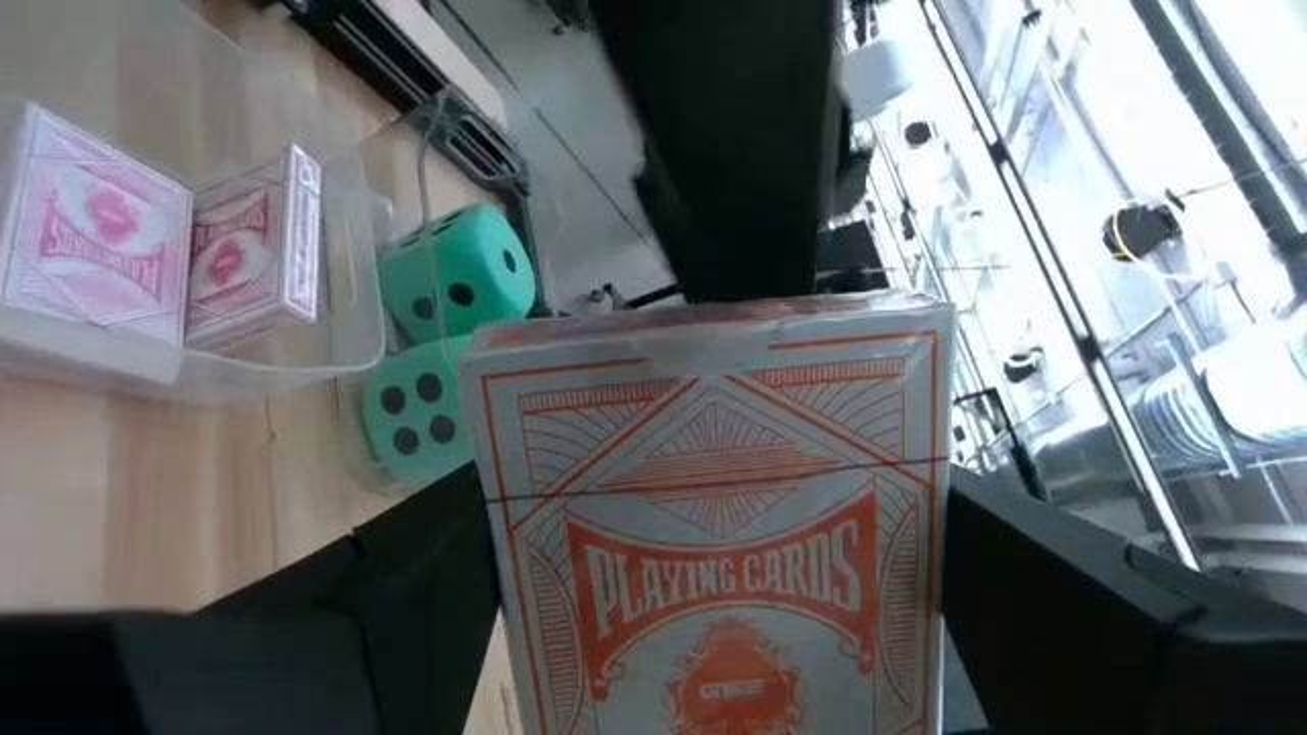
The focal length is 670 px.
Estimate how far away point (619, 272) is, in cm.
431.3
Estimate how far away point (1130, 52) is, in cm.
331.0
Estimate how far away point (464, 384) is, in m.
0.08
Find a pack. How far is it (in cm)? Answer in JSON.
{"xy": [713, 542], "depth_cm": 9.0}
